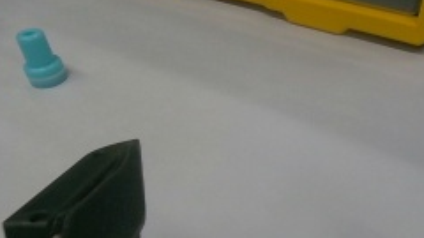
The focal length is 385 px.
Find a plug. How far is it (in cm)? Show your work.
Pixel: (38, 58)
Opposite edges: (23, 67), (51, 50)
Size in pixels = √((51 − 23)² + (67 − 50)²) = 33 px
Real size ≈ 2.4 cm
Depth = focal length × real size ÷ size in pixels = 385 × 2.4 ÷ 33 = 28.0 cm
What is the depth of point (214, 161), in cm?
21.8
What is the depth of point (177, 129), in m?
0.240
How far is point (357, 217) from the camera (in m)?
0.187
